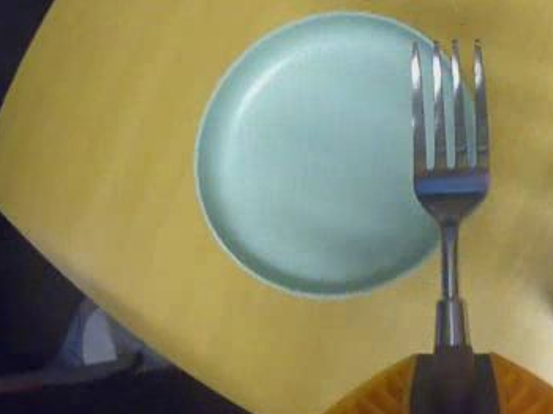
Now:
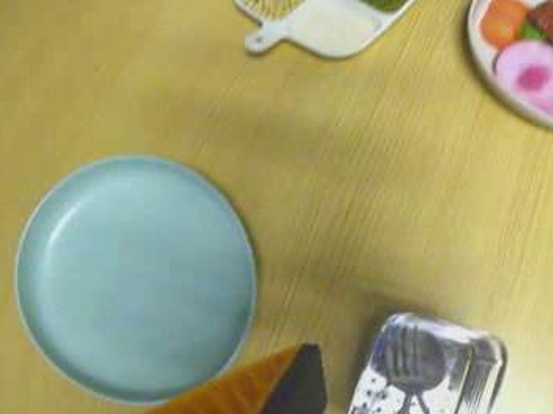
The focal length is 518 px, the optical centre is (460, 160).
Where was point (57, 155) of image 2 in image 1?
[246, 24]
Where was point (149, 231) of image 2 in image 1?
[353, 95]
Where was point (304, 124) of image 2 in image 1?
out of view
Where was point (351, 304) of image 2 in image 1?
out of view
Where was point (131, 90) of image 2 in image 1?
out of view
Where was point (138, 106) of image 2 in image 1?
out of view
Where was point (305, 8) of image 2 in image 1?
out of view
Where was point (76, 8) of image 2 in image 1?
out of view
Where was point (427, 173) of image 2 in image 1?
out of view
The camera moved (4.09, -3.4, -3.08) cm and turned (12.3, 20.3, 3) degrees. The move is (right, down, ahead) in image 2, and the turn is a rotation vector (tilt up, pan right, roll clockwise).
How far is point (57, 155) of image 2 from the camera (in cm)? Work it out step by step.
Match in image 1: (246, 24)
Lens distortion: too large to triangulate
Depth by eye ≈ 35.3 cm
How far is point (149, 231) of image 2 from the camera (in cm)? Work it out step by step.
Match in image 1: (353, 95)
Lens distortion: too large to triangulate
Depth by eye ≈ 33.7 cm
